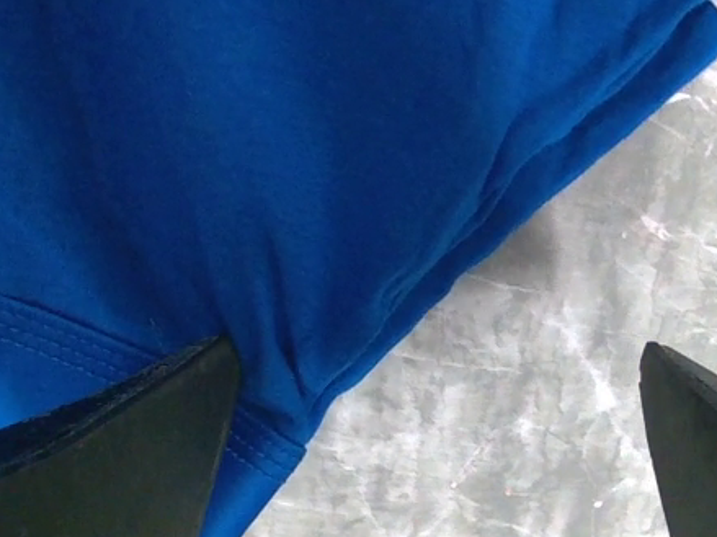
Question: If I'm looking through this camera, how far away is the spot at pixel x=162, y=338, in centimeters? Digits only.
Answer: 15.0

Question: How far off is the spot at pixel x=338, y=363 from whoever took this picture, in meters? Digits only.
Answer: 0.157

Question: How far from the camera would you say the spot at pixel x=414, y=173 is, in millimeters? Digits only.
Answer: 142

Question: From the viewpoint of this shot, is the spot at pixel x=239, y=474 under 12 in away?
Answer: yes

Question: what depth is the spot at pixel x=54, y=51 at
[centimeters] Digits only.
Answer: 12.8

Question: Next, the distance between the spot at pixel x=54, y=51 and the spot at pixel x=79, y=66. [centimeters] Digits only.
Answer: 0.4

